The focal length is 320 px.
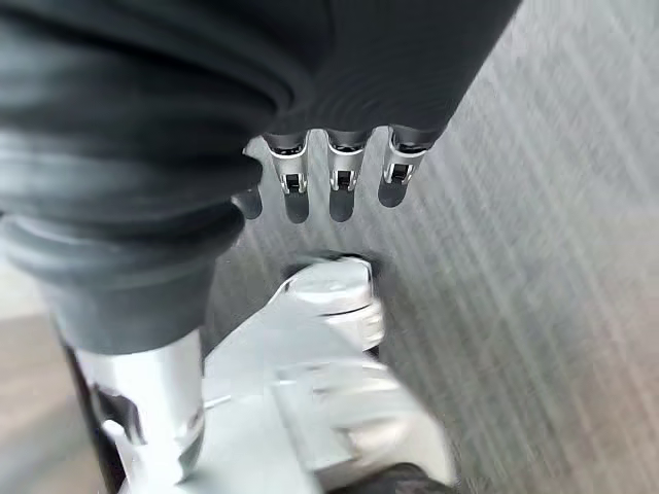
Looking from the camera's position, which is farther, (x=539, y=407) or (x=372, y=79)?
(x=539, y=407)

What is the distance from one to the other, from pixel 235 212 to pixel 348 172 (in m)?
0.113

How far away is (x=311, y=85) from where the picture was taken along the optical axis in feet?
0.224

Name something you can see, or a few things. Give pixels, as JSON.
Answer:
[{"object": "floor", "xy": [556, 237]}]

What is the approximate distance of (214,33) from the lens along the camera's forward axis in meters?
0.047

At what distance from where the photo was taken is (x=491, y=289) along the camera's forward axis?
59.2cm

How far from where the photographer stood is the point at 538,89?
56.1 cm

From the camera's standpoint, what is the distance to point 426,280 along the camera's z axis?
0.611m

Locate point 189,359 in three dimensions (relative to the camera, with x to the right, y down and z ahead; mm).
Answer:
(-32, 25, 84)

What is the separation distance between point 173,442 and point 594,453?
0.785 meters

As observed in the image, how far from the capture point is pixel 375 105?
0.274 ft

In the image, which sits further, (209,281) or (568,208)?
(568,208)

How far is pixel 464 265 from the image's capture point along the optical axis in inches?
23.54

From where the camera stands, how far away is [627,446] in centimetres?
56.5

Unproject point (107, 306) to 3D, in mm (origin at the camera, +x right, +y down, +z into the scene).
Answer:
(-38, 8, 60)

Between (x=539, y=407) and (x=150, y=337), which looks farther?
(x=539, y=407)

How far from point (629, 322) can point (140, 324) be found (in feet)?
2.512

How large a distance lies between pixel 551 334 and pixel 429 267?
0.241 metres
